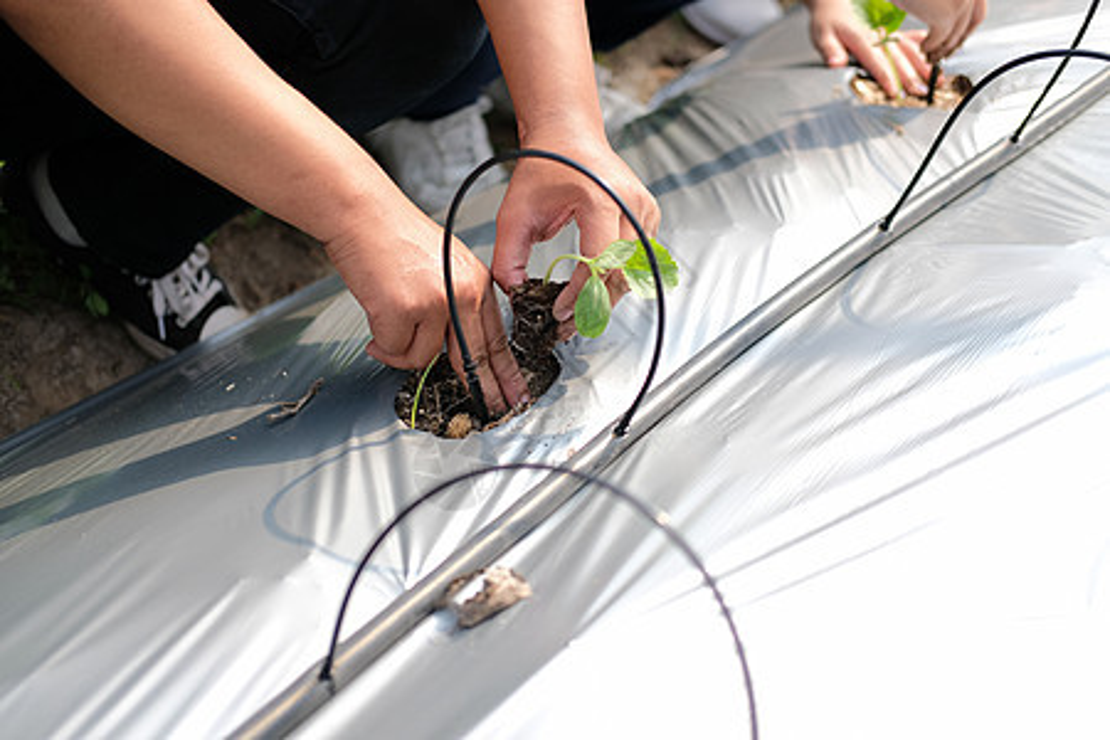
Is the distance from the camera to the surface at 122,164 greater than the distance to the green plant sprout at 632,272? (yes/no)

yes

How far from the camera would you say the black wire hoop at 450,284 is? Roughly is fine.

72 centimeters

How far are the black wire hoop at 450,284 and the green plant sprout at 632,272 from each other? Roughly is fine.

12 centimeters

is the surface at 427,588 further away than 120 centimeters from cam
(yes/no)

no

